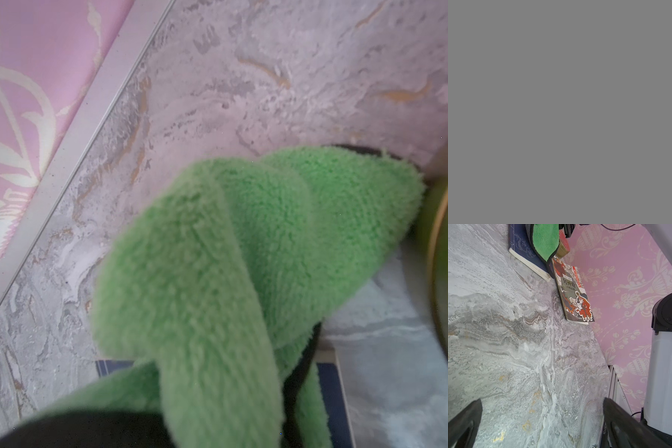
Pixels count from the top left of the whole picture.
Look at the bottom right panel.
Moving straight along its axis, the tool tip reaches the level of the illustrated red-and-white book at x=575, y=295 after 40.3 centimetres.
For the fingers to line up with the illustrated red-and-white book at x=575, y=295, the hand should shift 11.8 centimetres right.
